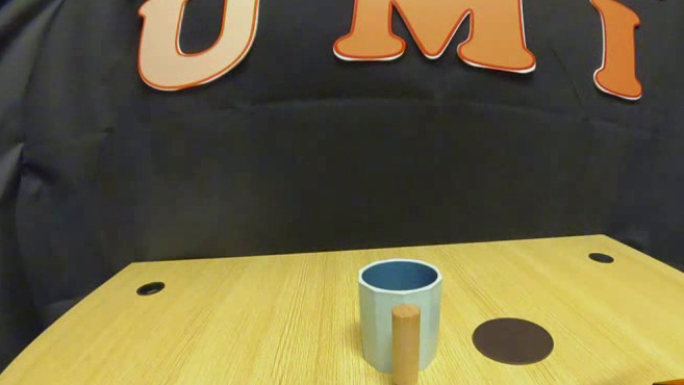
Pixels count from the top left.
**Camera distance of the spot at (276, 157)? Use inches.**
Somewhere near 23.5 in.

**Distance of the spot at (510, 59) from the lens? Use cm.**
Roughly 52.3 cm.

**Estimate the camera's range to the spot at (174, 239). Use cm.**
Close to 63.9 cm.

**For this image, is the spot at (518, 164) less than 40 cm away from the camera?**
Nope.

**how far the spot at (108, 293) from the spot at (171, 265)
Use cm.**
Roughly 15.6 cm.

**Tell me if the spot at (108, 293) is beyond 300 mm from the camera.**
Yep.

